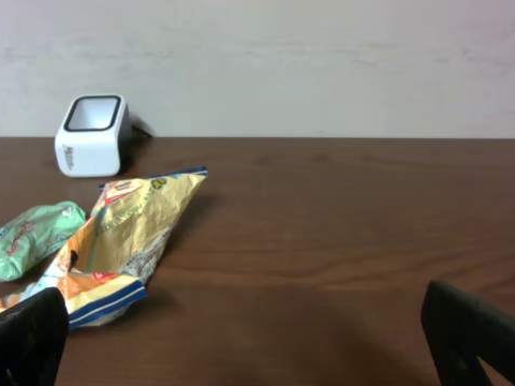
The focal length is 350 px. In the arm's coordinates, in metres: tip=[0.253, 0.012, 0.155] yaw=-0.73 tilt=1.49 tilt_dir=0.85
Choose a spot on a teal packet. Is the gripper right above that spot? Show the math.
Teal packet: at (35, 234)
Where the gripper would land: below the picture
Offset right in the picture: about -0.208 m
Offset up in the picture: about 0.208 m
Picture right, in the arm's axes = (cos(yaw), sin(yaw)) = (cos(-0.73), sin(-0.73)) = (0.745, -0.667)
Picture up, in the arm's axes = (-sin(yaw), cos(yaw)) = (0.667, 0.745)
Move = offset right * picture right + offset up * picture up = -0.208 * (0.745, -0.667) + 0.208 * (0.667, 0.745) = (-0.016, 0.294) m
Goal = tip + move = (0.253, 0.012) + (-0.016, 0.294) = (0.237, 0.306) m
Distance to move = sqrt((-0.016)^2 + 0.294^2) = 0.294 m
Lined up (within 0.02 m)? 0.294 >= 0.02, so no
